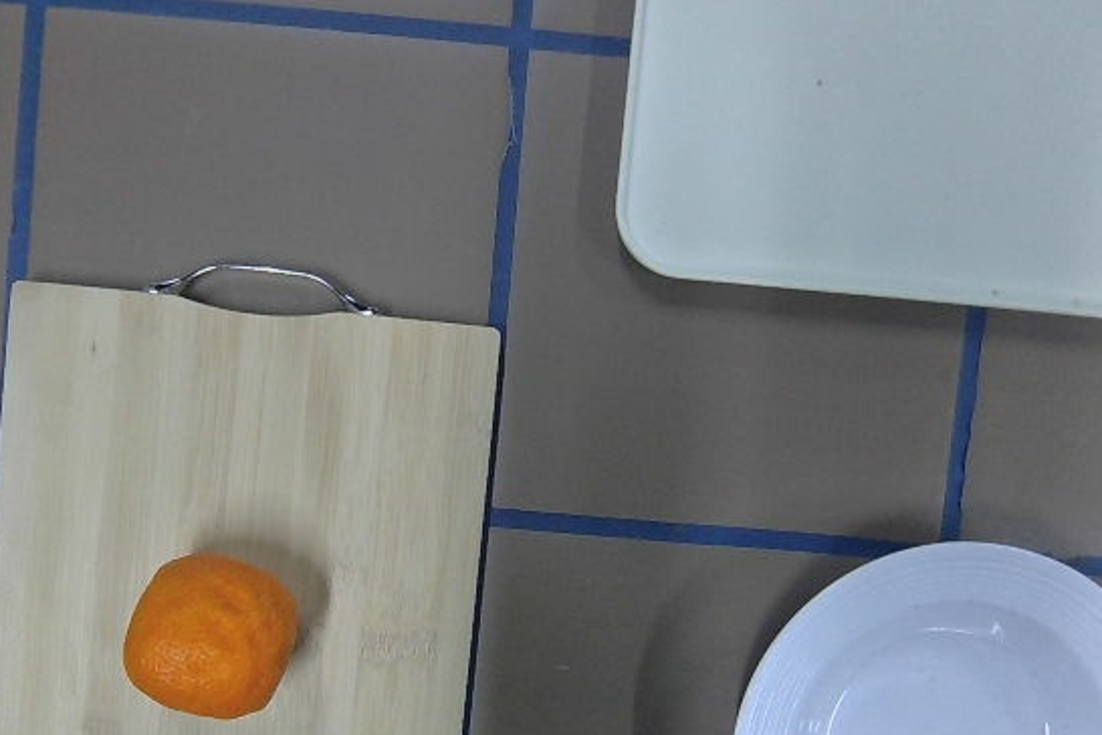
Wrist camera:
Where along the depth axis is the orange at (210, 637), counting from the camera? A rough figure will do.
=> approx. 0.41 meters
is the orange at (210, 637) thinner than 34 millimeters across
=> no
